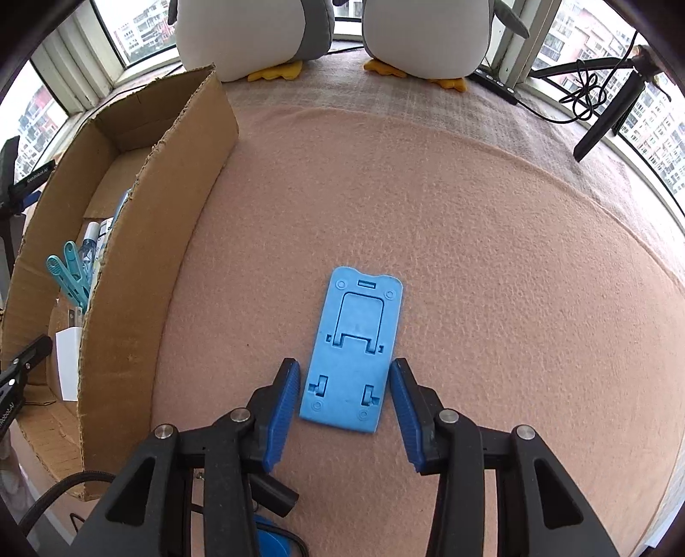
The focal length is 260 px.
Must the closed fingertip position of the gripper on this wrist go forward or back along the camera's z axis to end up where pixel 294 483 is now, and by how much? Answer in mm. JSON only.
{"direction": "back", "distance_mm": 18}

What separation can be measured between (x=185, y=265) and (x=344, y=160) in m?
0.12

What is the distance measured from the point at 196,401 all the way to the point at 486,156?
10.12 inches

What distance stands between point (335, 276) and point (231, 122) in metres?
0.14

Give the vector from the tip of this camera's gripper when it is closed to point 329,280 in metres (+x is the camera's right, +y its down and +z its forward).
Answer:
(-0.009, -0.045, 0.008)

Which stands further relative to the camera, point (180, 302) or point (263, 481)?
point (180, 302)

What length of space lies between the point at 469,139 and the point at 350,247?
138 mm

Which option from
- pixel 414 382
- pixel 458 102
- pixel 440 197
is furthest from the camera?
pixel 458 102

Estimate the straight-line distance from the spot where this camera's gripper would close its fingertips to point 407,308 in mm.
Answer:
44

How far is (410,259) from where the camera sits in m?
0.14

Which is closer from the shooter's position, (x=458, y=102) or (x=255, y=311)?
(x=255, y=311)

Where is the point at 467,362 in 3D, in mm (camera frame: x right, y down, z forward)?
(66, 34, 127)

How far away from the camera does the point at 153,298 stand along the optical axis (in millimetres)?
113

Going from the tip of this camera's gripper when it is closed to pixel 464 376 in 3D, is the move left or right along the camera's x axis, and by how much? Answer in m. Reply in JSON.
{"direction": "right", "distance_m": 0.062}

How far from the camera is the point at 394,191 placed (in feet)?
0.50

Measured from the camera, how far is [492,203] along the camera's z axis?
0.495 ft

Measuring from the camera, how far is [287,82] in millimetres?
191

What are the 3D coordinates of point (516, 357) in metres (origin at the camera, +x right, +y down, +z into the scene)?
(0.100, 0.034, 0.126)

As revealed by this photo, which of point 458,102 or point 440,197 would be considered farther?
point 458,102

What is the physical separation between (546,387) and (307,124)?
0.804 feet

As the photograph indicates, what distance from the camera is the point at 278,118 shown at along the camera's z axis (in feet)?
0.56

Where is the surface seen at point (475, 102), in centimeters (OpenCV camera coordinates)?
(13.1, -19.5, 18.5)

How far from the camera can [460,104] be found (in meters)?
0.18

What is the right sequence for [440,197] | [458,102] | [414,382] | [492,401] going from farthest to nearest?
[458,102] → [440,197] → [492,401] → [414,382]

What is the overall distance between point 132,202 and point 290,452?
0.14 metres

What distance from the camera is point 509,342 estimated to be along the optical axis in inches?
5.06

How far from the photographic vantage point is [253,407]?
8.2cm
